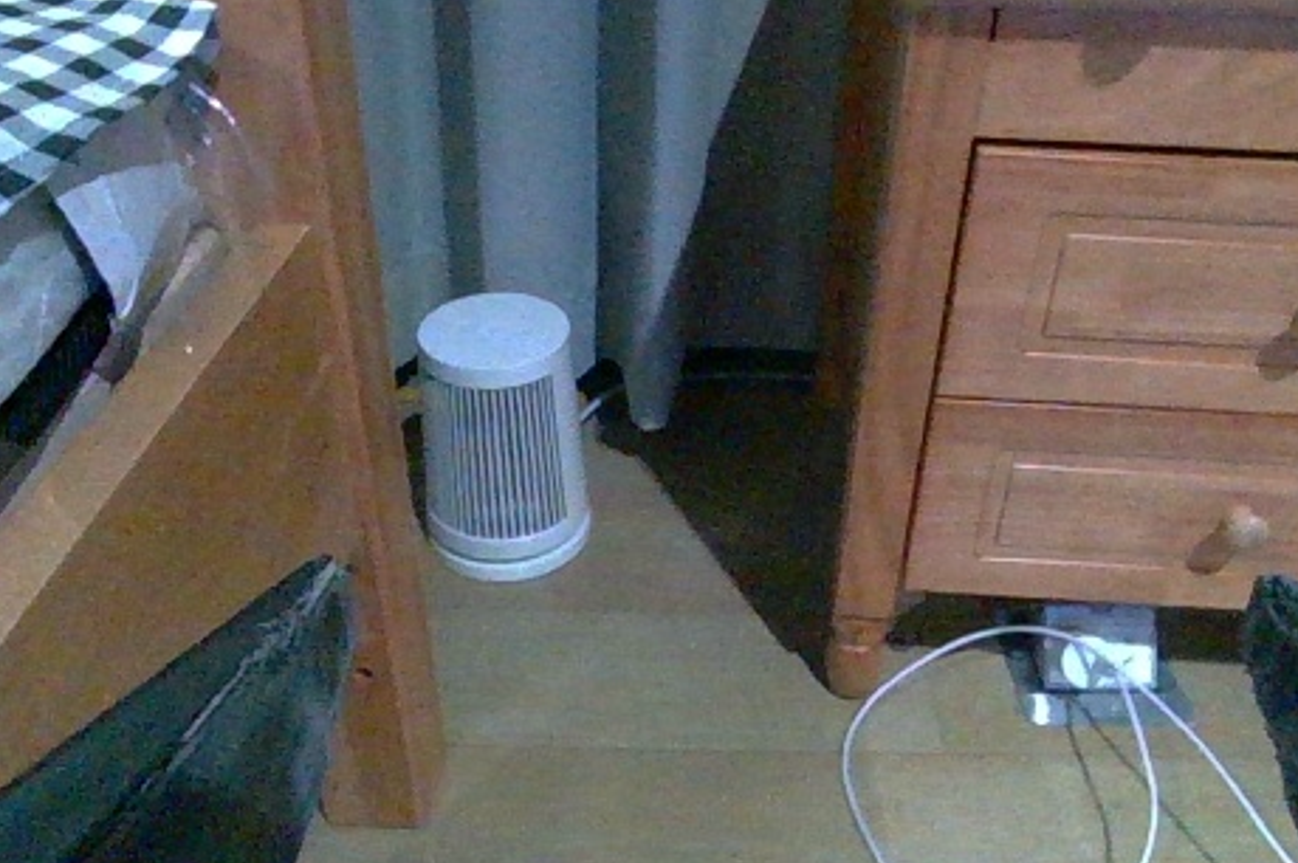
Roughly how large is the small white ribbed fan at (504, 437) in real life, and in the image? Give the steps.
Actual size: about 21.8 cm
Edges: (497, 293), (511, 578)
Apparent size = sqrt((511 - 497)^2 + (578 - 293)^2) = 285 px
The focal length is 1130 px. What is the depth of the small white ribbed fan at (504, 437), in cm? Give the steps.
Depth = focal length * actual size / apparent size = 1130 * 21.8 / 285 = 86.4 cm
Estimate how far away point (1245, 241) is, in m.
0.56
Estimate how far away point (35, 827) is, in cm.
6.8
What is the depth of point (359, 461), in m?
0.51
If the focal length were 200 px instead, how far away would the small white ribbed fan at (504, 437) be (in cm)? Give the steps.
Depth = focal length * actual size / apparent size = 200 * 21.8 / 285 = 15.3 cm
